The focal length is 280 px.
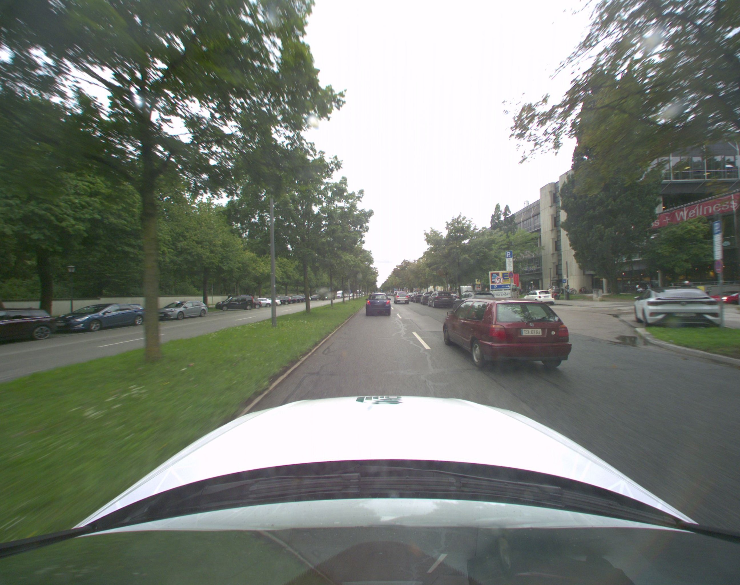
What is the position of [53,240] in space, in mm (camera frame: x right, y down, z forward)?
(-16461, -2519, 14166)

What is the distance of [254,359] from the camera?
538cm

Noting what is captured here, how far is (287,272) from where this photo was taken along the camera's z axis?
55.1m

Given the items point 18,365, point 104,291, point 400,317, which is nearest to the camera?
point 18,365

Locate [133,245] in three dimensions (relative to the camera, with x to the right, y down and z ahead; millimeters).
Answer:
(-15922, -2923, 18232)

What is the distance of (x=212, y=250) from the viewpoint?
24.9 metres

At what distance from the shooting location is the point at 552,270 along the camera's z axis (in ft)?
166

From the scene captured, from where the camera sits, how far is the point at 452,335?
293 inches

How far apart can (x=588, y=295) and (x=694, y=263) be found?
964cm

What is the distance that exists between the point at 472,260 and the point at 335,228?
14.9m

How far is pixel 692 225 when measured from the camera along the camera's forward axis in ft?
81.0

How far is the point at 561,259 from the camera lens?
1969 inches

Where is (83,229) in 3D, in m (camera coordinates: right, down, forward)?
(-15.11, -3.15, 14.35)

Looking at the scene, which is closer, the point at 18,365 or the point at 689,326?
the point at 18,365

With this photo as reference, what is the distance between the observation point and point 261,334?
355 inches

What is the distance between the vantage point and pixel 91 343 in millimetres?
10645

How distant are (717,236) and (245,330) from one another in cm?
4523

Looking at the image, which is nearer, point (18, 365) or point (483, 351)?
point (483, 351)

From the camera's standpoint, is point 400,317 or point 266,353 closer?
point 266,353

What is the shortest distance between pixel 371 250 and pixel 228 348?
39.2m

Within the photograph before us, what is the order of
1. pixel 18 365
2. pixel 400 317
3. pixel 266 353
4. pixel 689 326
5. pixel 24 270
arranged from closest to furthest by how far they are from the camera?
pixel 266 353
pixel 18 365
pixel 689 326
pixel 400 317
pixel 24 270

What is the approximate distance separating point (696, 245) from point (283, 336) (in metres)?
36.6

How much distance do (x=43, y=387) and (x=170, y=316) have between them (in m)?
20.1
